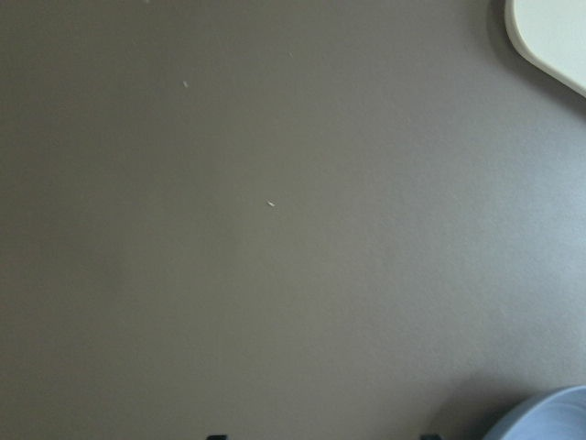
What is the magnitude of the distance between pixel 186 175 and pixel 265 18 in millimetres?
102

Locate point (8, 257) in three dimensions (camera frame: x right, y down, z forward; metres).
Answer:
(-0.135, 0.016, 0.202)

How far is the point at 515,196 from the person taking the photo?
0.306 meters

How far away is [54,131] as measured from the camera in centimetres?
20.9

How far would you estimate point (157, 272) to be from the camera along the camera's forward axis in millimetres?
225

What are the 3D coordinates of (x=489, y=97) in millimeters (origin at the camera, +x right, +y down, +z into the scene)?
(138, -88, 299)

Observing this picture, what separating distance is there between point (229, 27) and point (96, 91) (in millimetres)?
80

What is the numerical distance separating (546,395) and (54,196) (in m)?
0.317

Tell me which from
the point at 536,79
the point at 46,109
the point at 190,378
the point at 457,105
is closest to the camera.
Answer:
the point at 46,109

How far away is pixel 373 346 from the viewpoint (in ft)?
0.877

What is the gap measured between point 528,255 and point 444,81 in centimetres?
14.0

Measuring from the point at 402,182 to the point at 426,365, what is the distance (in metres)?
0.121

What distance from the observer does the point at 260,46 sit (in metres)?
0.244

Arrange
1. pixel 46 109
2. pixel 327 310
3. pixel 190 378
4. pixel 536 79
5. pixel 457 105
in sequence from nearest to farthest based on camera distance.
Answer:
1. pixel 46 109
2. pixel 190 378
3. pixel 327 310
4. pixel 457 105
5. pixel 536 79

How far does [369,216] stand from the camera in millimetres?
267

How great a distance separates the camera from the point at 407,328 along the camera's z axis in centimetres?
27.6

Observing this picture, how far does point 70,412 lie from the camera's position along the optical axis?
21.0 centimetres

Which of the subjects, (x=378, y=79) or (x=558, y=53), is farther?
(x=558, y=53)

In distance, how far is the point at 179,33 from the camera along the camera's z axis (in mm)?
229

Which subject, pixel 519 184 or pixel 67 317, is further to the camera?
pixel 519 184

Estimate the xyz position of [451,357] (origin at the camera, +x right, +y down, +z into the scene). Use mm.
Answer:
(107, 91, 287)

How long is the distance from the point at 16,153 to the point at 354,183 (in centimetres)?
18.1

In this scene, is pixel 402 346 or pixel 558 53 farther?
pixel 558 53
